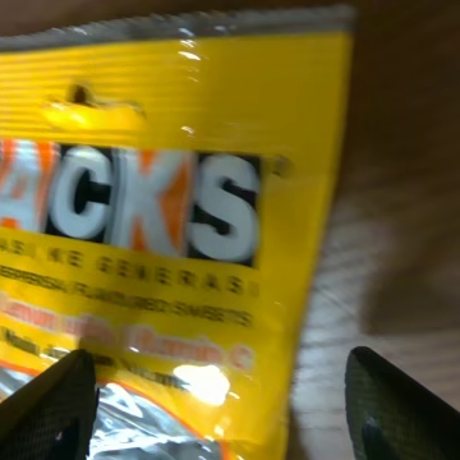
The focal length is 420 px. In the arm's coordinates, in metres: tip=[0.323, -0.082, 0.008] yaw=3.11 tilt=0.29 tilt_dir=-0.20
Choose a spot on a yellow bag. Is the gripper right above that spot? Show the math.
Yellow bag: pixel (129, 141)
Going straight down, the gripper lands at: (213, 380)
Error right in the picture ≈ -0.021 m
Error up in the picture ≈ 0.052 m
Picture right, in the arm's axes = (cos(yaw), sin(yaw)) = (cos(3.11), sin(3.11)) = (-1.000, 0.032)
Picture up, in the arm's axes = (-sin(yaw), cos(yaw)) = (-0.032, -1.000)
Move = error right × picture right + error up × picture up = -0.021 × (-1.000, 0.032) + 0.052 × (-0.032, -1.000) = (0.019, -0.053) m
New position = tip + move = (0.323, -0.082) + (0.019, -0.053) = (0.342, -0.135) m
Length of the move = √(0.019² + (-0.053)²) = 0.056 m
Lined up (within 0.02 m)? 0.056 ≥ 0.02, so no
